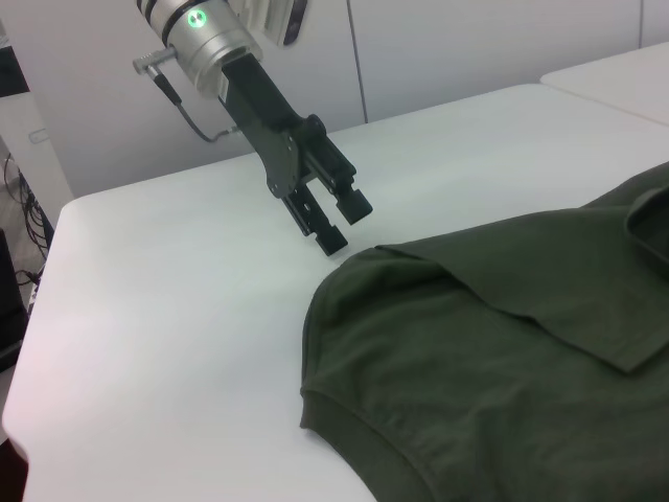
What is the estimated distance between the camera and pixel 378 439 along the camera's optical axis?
1.024 feet

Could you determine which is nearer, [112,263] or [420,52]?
[112,263]

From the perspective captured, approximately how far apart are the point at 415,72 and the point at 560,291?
1.697 ft

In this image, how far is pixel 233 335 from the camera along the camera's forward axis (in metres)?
0.426

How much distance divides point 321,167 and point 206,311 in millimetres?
135

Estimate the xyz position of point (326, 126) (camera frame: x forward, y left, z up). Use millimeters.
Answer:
(839, 19, 167)

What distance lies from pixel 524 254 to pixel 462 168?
19.6cm

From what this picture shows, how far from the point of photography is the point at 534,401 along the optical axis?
1.028 ft

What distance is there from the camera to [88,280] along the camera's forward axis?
0.537 m

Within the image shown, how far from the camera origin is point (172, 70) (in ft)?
2.522

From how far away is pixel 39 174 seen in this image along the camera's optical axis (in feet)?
7.635

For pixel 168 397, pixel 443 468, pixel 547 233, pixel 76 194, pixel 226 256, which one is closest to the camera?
pixel 443 468

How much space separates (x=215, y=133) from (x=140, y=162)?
101 mm

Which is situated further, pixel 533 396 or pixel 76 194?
pixel 76 194

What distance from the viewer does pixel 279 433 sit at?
1.100 feet

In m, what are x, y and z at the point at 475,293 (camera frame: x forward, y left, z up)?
(0.404, -0.086, -0.026)

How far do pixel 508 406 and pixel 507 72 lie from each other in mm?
650

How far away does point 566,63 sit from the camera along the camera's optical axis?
0.872 metres

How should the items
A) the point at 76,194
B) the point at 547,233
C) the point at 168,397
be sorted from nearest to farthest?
1. the point at 168,397
2. the point at 547,233
3. the point at 76,194

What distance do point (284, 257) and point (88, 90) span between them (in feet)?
1.307

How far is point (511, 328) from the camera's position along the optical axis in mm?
368

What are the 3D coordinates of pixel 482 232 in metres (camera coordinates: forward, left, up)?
(0.462, -0.103, 0.014)

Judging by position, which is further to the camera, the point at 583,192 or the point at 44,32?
the point at 44,32
